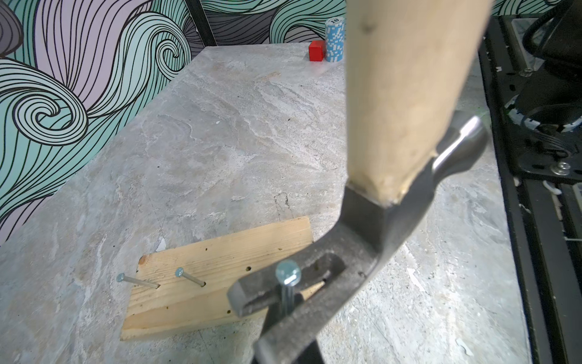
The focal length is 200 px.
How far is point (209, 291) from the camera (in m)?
0.204
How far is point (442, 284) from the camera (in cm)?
20.3
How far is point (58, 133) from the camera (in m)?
0.428
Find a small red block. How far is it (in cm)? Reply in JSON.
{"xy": [316, 50], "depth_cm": 46.5}
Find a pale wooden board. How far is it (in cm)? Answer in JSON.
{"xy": [220, 261], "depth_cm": 21.8}
